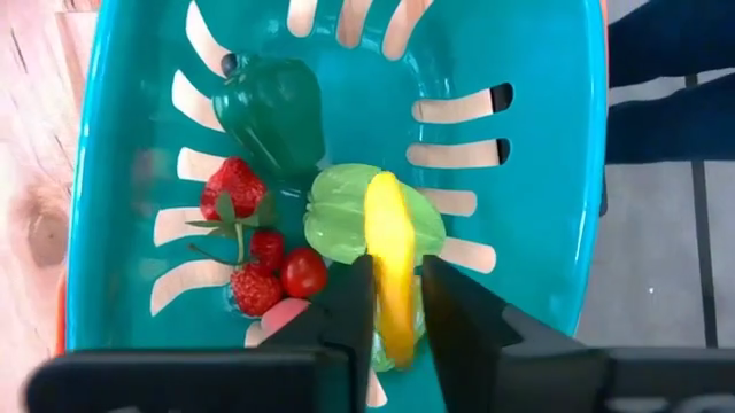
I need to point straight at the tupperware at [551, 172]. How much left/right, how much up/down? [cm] 6.4 centimetres right, 1.8 centimetres up
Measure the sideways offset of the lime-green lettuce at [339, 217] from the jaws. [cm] 2.5 centimetres left
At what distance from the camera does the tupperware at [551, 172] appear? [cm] around 15.1 centimetres
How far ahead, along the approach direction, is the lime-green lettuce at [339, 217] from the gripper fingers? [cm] around 7.1 centimetres
